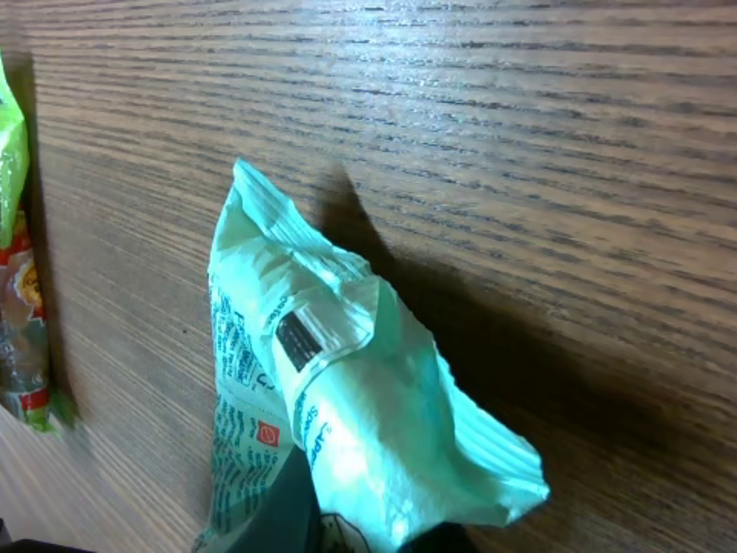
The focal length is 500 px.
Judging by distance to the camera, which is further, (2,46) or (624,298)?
(2,46)

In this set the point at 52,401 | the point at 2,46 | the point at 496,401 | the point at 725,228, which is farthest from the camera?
the point at 52,401

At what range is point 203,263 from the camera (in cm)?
14.6

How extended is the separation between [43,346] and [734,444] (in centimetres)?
26.4

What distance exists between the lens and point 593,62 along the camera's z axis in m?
0.07

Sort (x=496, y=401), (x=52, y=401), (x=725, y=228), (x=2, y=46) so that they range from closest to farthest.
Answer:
(x=725, y=228) < (x=496, y=401) < (x=2, y=46) < (x=52, y=401)

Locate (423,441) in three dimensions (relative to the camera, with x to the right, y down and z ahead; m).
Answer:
(0.008, 0.023, 0.070)

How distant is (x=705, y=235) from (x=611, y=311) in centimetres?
1.7

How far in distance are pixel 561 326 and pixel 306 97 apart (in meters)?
0.07

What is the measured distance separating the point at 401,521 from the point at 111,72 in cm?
15.9

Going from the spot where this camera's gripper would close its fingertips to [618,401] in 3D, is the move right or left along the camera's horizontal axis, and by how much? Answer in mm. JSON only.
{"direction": "right", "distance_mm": 43}

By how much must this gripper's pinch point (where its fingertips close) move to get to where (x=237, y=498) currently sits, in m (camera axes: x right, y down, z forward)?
(-0.028, 0.015, 0.016)

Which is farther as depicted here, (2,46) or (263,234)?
(2,46)

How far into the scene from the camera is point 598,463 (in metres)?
0.09

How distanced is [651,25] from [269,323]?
72mm

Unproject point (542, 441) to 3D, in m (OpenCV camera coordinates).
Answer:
(0.032, 0.030, 0.092)

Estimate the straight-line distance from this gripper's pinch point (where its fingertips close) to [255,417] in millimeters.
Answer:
23

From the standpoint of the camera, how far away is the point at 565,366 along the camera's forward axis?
0.284 ft

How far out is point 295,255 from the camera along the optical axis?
93 mm

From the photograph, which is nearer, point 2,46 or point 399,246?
point 399,246

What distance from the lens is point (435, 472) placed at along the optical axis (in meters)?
0.07

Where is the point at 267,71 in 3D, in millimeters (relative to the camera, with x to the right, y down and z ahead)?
(-23, -48, 115)

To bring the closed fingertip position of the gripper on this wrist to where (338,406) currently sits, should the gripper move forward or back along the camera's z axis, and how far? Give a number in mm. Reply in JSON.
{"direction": "back", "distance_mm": 24}

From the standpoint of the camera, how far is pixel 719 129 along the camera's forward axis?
0.07m

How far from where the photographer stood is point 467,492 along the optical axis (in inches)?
2.69

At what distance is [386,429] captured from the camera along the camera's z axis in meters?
0.07

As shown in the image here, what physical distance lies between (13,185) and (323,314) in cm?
19.0
